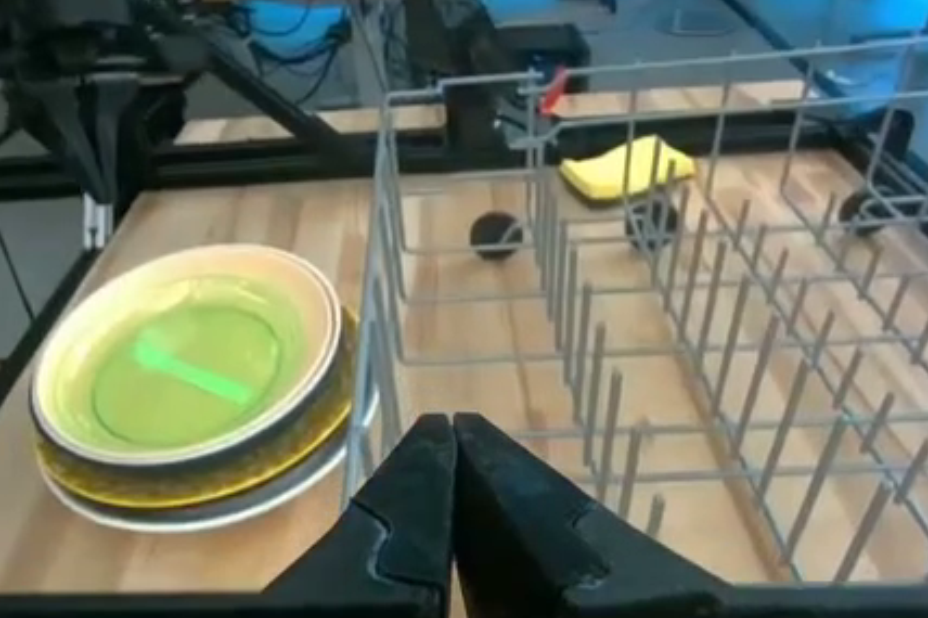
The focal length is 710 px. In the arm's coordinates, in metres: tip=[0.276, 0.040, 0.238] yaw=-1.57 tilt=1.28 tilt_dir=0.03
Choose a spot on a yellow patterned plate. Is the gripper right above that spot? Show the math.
Yellow patterned plate: pixel (120, 488)
Spot straight below the gripper: below the picture
Gap right in the picture: about -0.185 m
Gap up in the picture: about 0.173 m
Picture right, in the arm's axes = (cos(yaw), sin(yaw)) = (cos(-1.57), sin(-1.57)) = (0.001, -1.000)
Picture up, in the arm's axes = (-sin(yaw), cos(yaw)) = (1.000, 0.001)
Move = gap right * picture right + gap up * picture up = -0.185 * (0.001, -1.000) + 0.173 * (1.000, 0.001) = (0.173, 0.185) m
New position = tip + move = (0.276, 0.040) + (0.173, 0.185) = (0.449, 0.225) m
Distance to move = sqrt(0.173^2 + 0.185^2) = 0.253 m
Lined up (within 0.02 m)? 0.253 >= 0.02, so no
